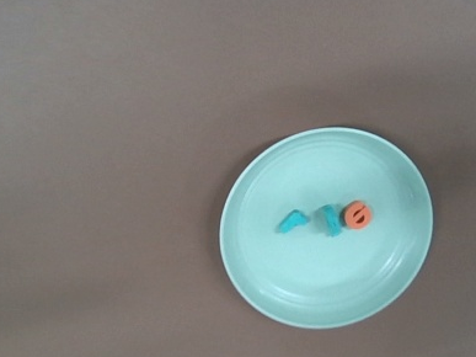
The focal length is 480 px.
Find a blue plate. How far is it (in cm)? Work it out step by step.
Location: (310, 278)
Opposite edges: (223, 262), (428, 194)
Size in the image = sqrt((428 - 223)**2 + (262 - 194)**2) = 216 px
Actual size ~ 19.8 cm
Depth = focal length * actual size / size in the image = 480 * 19.8 / 216 = 44.0 cm
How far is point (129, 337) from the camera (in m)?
0.49
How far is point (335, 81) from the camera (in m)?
0.41
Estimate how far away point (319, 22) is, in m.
0.40
